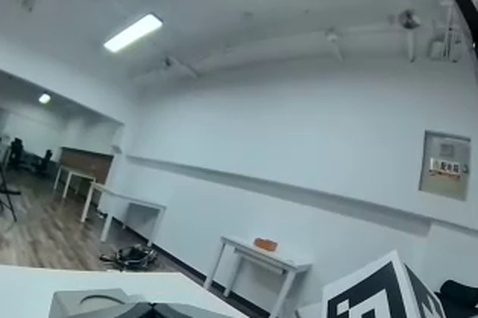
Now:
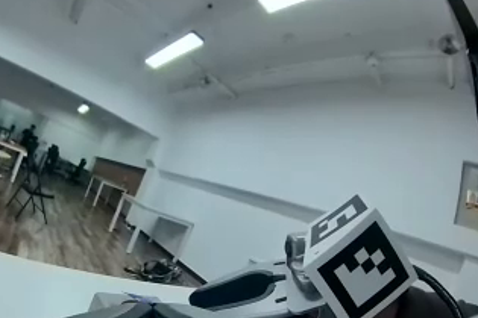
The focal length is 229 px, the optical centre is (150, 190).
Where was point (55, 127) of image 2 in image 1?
[16, 120]
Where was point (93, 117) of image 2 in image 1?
[55, 106]
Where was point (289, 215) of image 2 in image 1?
[258, 191]
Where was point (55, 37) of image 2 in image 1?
[10, 26]
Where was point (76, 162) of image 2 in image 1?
[42, 155]
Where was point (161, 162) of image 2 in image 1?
[128, 148]
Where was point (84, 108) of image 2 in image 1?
[45, 98]
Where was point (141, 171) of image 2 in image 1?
[109, 158]
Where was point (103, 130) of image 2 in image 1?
[67, 119]
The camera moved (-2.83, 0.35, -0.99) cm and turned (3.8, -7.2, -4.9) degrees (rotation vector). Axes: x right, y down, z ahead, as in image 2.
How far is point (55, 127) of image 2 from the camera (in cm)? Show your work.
In image 1: (16, 120)
Lens distortion: too large to triangulate
Estimated depth ≈ 535.1 cm
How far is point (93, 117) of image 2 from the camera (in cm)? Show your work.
In image 1: (55, 106)
Lens distortion: too large to triangulate
Estimated depth ≈ 558.2 cm
